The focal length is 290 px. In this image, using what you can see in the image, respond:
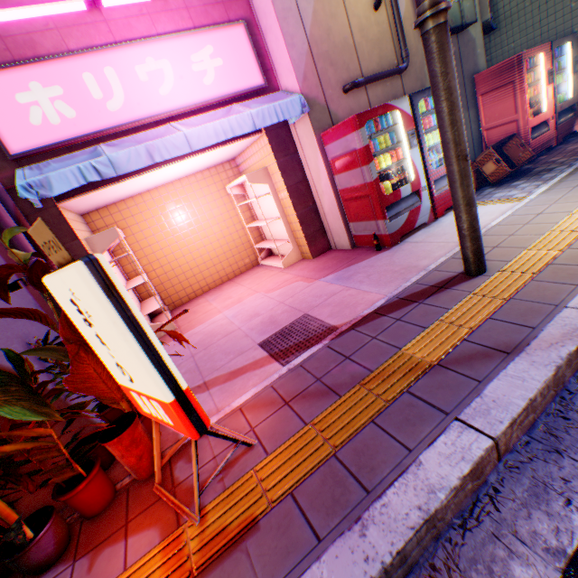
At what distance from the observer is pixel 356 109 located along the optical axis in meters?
5.17

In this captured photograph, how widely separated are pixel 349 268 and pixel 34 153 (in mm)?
4539

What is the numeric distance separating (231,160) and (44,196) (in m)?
4.19

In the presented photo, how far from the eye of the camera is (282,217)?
5.96 meters

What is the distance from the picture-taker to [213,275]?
6.94 meters

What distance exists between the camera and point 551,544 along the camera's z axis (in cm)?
130

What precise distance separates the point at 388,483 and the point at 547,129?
27.7ft

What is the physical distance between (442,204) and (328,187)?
6.76 ft

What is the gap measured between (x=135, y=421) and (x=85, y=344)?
28.2 inches

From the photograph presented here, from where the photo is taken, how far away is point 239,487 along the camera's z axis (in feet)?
6.29

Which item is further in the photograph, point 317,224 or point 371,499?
point 317,224

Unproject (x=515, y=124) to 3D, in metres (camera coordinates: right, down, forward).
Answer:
(4.80, -3.50, 6.13)

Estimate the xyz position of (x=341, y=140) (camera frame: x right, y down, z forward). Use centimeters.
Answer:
(83, -233, 453)

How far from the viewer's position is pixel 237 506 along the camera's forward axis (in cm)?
180

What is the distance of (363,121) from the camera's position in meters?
4.17

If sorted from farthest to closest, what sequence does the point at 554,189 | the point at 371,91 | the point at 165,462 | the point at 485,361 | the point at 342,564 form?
the point at 371,91
the point at 554,189
the point at 165,462
the point at 485,361
the point at 342,564

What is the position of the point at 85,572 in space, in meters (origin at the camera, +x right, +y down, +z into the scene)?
(-1.27, 1.76, 1.80)

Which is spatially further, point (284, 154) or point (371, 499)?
point (284, 154)

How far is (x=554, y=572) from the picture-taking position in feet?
4.02

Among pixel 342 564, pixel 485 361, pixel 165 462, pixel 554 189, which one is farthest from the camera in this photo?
pixel 554 189

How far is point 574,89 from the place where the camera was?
6.65 meters

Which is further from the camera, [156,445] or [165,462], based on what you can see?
[165,462]

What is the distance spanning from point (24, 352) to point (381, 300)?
10.7ft
